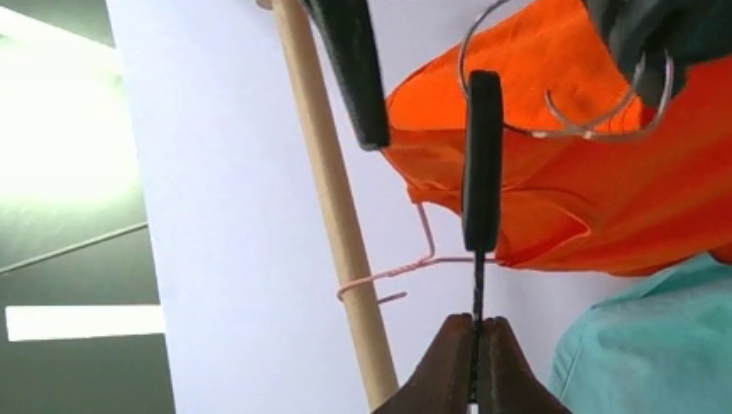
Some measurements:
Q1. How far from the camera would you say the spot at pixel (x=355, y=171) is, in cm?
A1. 80.6

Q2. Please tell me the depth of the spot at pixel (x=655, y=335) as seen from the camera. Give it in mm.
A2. 606

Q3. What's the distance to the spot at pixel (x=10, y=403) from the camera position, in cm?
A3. 146.2

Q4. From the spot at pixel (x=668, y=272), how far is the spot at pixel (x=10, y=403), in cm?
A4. 128.2

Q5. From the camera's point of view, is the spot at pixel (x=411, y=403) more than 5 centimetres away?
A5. yes

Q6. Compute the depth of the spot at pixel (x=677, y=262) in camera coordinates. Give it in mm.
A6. 620

